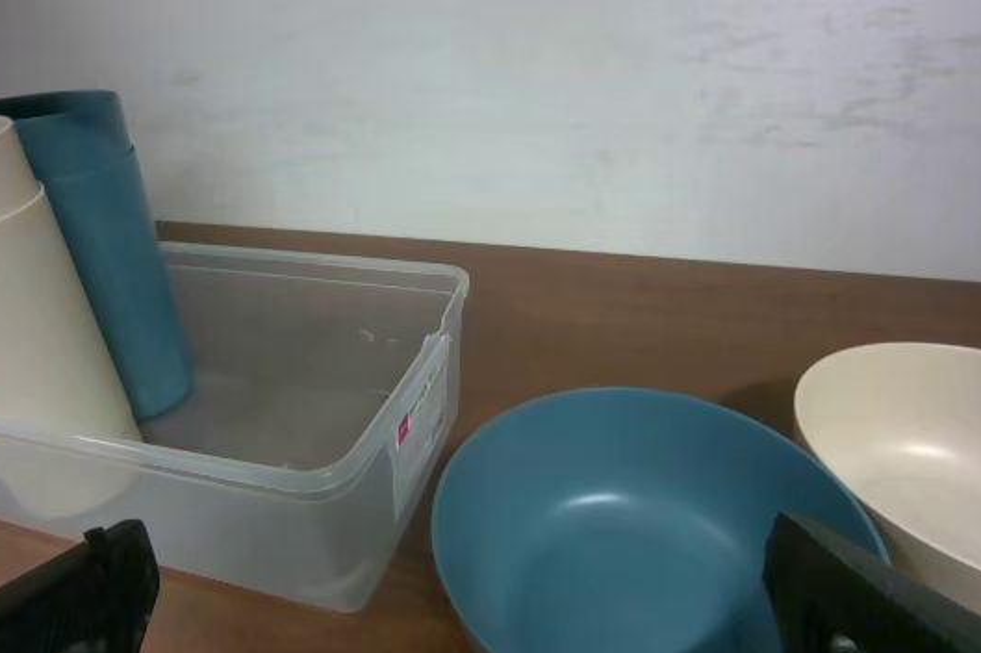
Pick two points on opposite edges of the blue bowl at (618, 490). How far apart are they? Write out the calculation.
Physical span ≈ 16.6 cm
Edge pixels: (433, 527), (874, 527)
Span in the image = 874 - 433 = 441 px
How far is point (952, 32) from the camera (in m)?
0.44
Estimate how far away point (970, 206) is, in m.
0.49
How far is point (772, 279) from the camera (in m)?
0.54
